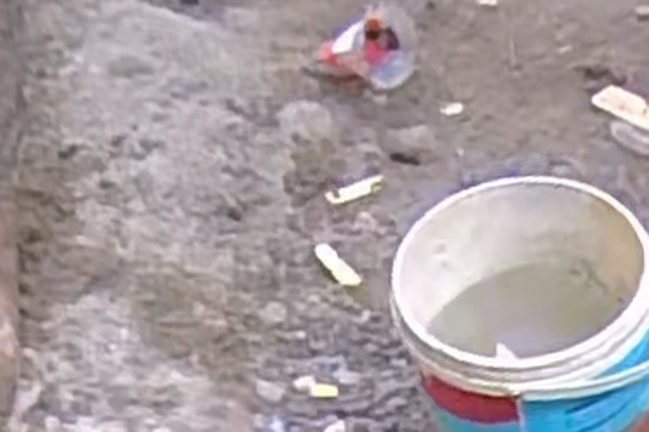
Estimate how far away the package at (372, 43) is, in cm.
127.7
